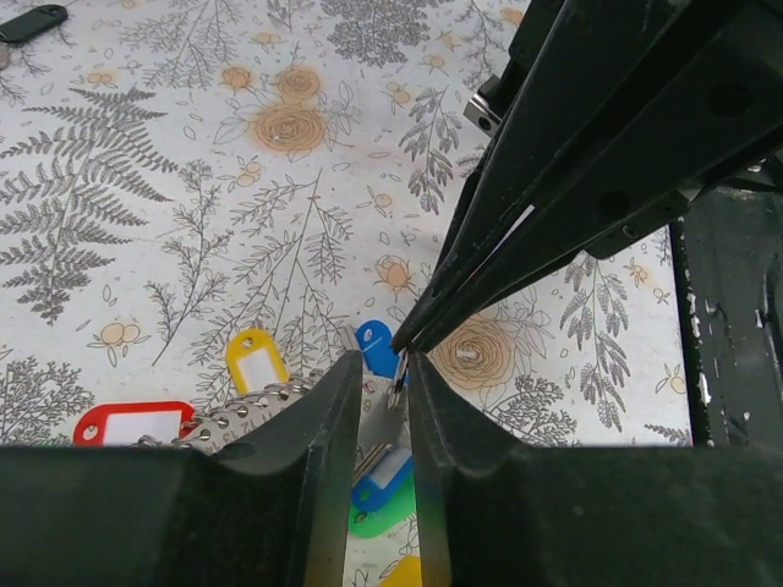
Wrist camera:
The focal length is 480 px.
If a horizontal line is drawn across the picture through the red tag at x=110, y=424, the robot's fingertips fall above it.
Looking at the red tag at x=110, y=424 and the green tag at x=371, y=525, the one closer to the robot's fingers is the green tag.
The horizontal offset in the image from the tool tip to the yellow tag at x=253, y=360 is 6 cm left.
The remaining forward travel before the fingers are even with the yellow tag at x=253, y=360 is 3 cm.
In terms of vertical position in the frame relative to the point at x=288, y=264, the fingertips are further down.
